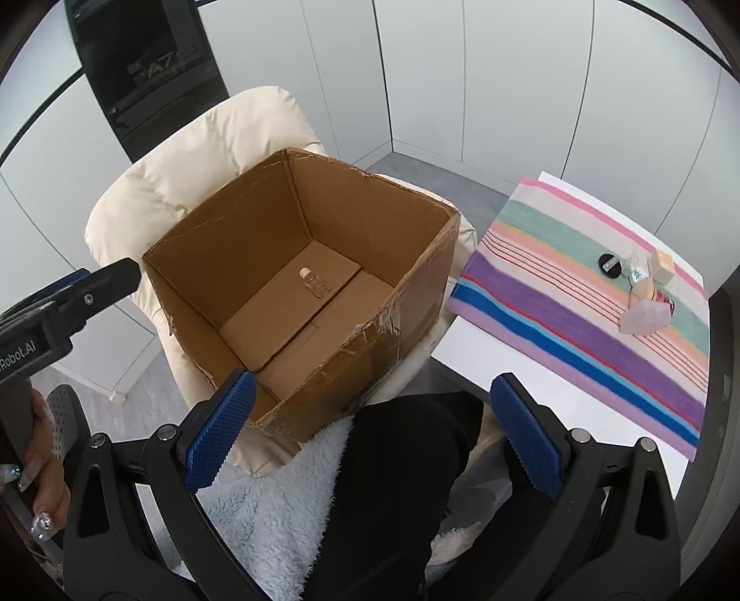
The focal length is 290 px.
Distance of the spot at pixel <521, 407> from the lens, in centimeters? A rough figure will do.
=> Roughly 8 centimeters from the viewpoint.
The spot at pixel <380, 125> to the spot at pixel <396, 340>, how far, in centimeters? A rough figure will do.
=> Estimated: 134 centimeters.
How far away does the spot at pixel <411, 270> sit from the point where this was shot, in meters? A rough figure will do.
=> I'd estimate 0.23 meters.
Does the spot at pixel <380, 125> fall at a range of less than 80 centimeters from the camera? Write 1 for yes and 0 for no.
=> 0
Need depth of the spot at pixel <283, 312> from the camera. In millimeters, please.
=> Approximately 475 millimeters.
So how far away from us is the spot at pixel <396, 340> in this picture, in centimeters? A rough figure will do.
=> The camera is 29 centimeters from the spot at pixel <396, 340>.
